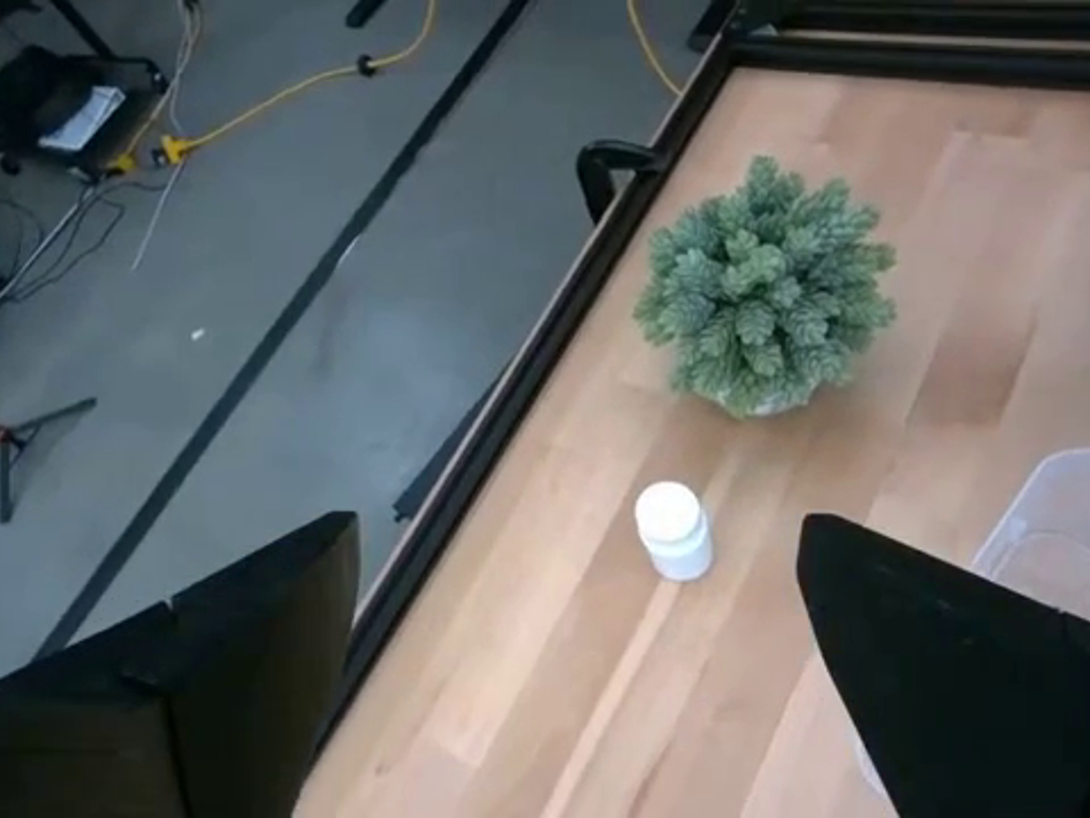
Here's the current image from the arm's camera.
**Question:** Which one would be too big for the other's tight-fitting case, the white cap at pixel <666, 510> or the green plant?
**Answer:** The green plant.

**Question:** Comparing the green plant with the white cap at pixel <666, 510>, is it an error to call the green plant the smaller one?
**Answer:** Yes.

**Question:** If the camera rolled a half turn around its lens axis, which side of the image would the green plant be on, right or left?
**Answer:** Left.

